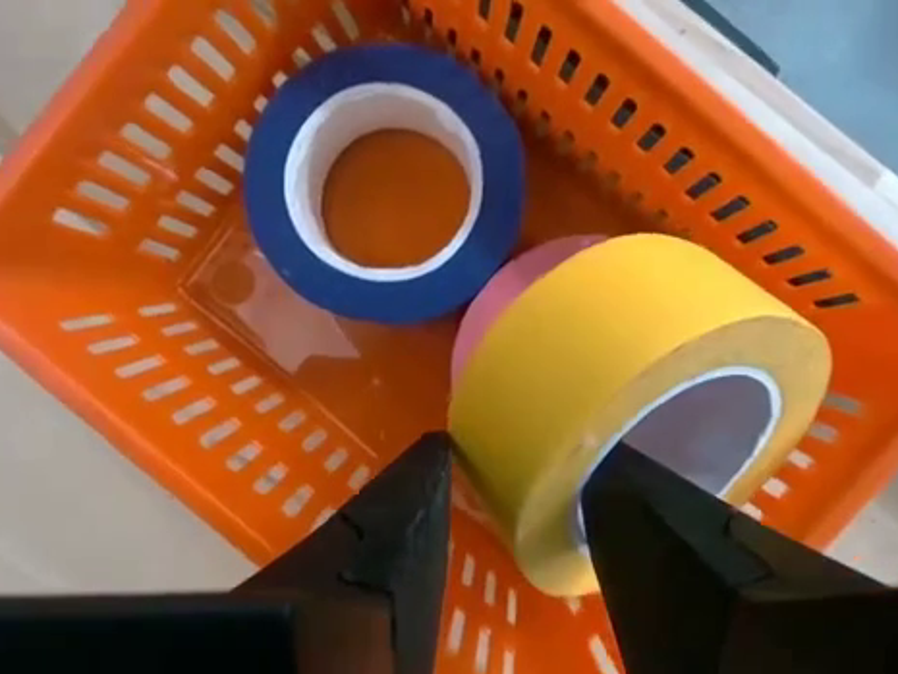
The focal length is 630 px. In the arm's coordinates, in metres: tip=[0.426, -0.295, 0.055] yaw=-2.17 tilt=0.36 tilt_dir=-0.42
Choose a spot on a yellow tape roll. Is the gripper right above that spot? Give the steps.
Yellow tape roll: pixel (645, 367)
Spot straight below the gripper: (527, 456)
Gap right in the picture: about 0.014 m
Gap up in the picture: about 0.017 m
Picture right, in the arm's axes = (cos(yaw), sin(yaw)) = (cos(-2.17), sin(-2.17)) = (-0.564, -0.826)
Picture up, in the arm's axes = (-sin(yaw), cos(yaw)) = (0.826, -0.564)
Move = gap right * picture right + gap up * picture up = 0.014 * (-0.564, -0.826) + 0.017 * (0.826, -0.564) = (0.006, -0.021) m
Goal = tip + move = (0.426, -0.295) + (0.006, -0.021) = (0.432, -0.316) m
Distance to move = sqrt(0.006^2 + (-0.021)^2) = 0.022 m
Lined up (within 0.02 m)? 0.022 >= 0.02, so no
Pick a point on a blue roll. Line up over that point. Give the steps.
Blue roll: pixel (385, 184)
Spot straight below the gripper: (527, 456)
Gap right in the picture: about -0.036 m
Gap up in the picture: about 0.061 m
Picture right, in the arm's axes = (cos(yaw), sin(yaw)) = (cos(-2.17), sin(-2.17)) = (-0.564, -0.826)
Picture up, in the arm's axes = (-sin(yaw), cos(yaw)) = (0.826, -0.564)
Move = gap right * picture right + gap up * picture up = -0.036 * (-0.564, -0.826) + 0.061 * (0.826, -0.564) = (0.071, -0.005) m
Goal = tip + move = (0.426, -0.295) + (0.071, -0.005) = (0.497, -0.300) m
Distance to move = sqrt(0.071^2 + (-0.005)^2) = 0.071 m
Lined up before the move (within 0.02 m)? 0.071 >= 0.02, so no
